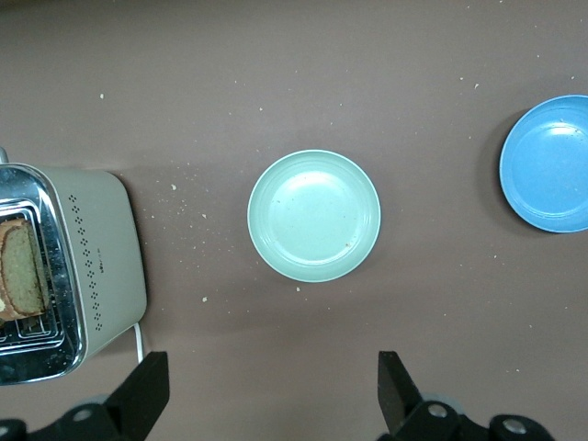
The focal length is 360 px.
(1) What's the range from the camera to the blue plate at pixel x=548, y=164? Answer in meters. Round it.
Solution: About 0.52m.
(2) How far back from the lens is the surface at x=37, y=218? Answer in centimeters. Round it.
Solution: About 38cm.
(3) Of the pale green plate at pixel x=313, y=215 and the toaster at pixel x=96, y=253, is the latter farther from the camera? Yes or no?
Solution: No.
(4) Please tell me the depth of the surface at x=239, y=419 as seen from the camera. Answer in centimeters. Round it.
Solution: About 59cm.
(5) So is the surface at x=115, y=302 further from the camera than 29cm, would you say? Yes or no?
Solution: Yes.
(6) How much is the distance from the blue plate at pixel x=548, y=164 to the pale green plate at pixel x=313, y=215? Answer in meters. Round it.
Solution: About 0.36m.
